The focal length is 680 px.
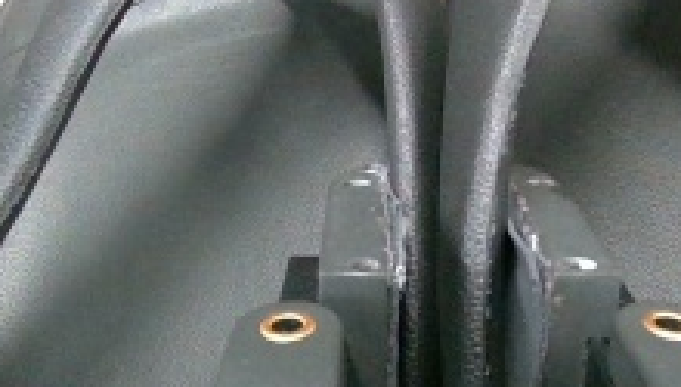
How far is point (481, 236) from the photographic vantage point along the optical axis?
0.10m

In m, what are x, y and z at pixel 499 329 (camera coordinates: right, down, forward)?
(0.023, 0.019, 0.094)

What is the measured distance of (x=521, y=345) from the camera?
0.09 meters

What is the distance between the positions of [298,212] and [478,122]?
0.268 ft

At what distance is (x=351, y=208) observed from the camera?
0.320 ft

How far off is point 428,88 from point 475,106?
25mm

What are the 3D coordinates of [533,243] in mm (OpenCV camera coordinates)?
(25, 6, 86)

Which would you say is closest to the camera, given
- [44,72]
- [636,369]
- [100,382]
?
[636,369]

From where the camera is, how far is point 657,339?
7.1cm

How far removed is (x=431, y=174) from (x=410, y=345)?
3.5cm

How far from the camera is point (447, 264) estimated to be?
0.323ft

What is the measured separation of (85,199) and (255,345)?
138 millimetres

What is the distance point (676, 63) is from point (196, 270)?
14.2 cm

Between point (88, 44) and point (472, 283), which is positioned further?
point (88, 44)

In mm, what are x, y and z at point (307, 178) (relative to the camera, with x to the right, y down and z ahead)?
(-8, -4, 180)

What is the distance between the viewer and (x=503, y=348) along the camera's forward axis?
0.09 meters

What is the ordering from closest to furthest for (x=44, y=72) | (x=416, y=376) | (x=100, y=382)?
1. (x=416, y=376)
2. (x=44, y=72)
3. (x=100, y=382)

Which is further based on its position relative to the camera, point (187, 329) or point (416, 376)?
point (187, 329)

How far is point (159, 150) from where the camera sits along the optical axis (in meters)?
0.20

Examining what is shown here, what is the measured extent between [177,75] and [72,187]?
0.145 ft

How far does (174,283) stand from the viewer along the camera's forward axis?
178mm

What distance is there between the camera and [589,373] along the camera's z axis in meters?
0.08
